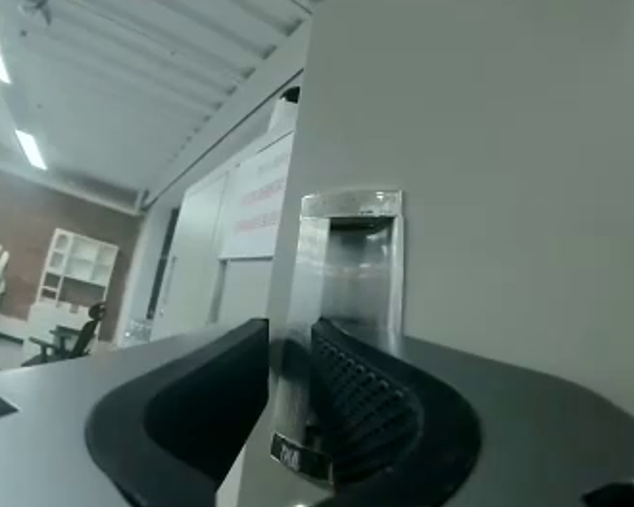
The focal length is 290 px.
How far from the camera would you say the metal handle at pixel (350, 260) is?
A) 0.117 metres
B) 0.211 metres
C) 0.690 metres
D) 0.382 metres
A) 0.117 metres
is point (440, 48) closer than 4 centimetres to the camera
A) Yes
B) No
B) No
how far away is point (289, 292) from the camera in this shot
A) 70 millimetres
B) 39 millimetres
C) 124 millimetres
C) 124 millimetres
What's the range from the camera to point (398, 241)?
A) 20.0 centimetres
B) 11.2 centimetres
B) 11.2 centimetres
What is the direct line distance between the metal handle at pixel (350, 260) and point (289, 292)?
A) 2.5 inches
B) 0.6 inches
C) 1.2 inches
C) 1.2 inches
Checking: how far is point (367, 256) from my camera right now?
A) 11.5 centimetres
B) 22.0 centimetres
A) 11.5 centimetres
